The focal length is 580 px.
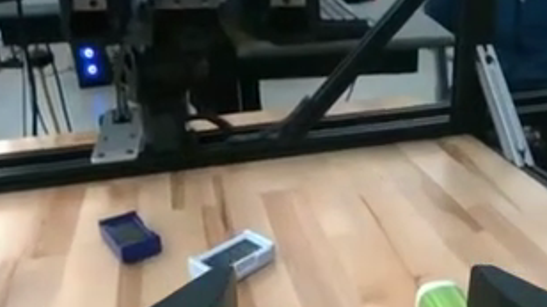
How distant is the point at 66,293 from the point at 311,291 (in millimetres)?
187

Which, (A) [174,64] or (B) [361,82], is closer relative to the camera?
(A) [174,64]

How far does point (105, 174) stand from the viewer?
2.091ft

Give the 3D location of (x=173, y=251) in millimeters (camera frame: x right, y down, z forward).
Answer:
(-84, 83, 489)

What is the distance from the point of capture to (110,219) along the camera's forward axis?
516mm

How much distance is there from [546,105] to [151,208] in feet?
1.654

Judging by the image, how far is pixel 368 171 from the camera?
61.7 centimetres

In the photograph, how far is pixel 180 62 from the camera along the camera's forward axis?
2.016ft

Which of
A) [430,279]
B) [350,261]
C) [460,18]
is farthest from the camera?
[460,18]

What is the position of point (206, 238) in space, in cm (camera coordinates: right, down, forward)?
(-5.7, 7.5, 50.4)

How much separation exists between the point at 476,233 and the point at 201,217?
24.9 centimetres

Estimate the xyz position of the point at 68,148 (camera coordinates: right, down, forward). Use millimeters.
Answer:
(-234, -5, 674)

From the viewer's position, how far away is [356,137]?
67.9cm

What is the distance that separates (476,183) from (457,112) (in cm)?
14.9

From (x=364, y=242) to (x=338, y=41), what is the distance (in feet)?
1.749

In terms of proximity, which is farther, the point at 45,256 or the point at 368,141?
the point at 368,141

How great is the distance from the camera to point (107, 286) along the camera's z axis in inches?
17.60

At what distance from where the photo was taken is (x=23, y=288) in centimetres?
45.3

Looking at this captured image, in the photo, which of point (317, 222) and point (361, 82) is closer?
point (317, 222)

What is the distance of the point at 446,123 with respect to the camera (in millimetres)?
698

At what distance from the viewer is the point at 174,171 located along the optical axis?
2.125 feet

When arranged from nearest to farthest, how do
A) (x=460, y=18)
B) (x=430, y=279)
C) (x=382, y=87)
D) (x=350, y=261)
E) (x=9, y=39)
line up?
(x=430, y=279) → (x=350, y=261) → (x=460, y=18) → (x=382, y=87) → (x=9, y=39)

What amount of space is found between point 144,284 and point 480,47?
46.5 centimetres
